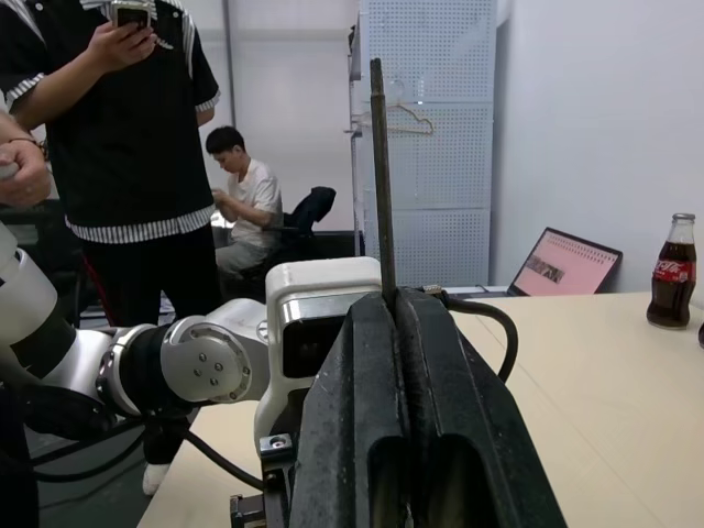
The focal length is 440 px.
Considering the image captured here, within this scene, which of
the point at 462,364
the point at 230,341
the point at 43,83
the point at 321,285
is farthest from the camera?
the point at 43,83

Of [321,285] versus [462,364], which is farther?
[321,285]

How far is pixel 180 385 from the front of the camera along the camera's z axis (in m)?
0.285

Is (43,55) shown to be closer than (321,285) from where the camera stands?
No

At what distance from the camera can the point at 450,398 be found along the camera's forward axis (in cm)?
6.3

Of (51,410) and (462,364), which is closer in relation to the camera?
(462,364)

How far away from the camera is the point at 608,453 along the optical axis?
1.290ft

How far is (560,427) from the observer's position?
1.416 ft

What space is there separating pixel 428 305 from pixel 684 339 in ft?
2.302

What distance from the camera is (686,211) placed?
770 millimetres

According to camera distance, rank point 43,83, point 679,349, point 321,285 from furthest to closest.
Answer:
1. point 43,83
2. point 679,349
3. point 321,285

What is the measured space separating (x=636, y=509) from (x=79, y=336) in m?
0.449

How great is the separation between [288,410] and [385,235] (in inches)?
3.86

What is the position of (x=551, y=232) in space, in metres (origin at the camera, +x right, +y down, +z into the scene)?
(0.580, -0.089, 1.215)

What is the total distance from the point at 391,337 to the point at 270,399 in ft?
0.361

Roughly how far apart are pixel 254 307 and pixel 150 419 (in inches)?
4.45

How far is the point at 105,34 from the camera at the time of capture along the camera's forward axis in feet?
2.788

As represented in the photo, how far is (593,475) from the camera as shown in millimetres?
368

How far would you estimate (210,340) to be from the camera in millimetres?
272

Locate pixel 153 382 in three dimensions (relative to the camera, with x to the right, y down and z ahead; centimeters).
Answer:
(-13.2, 8.1, 29.4)

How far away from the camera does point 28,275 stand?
11.29 inches

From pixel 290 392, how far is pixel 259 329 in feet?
0.419

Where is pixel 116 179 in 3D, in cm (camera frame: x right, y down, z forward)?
(-52.1, -19.1, 97.3)
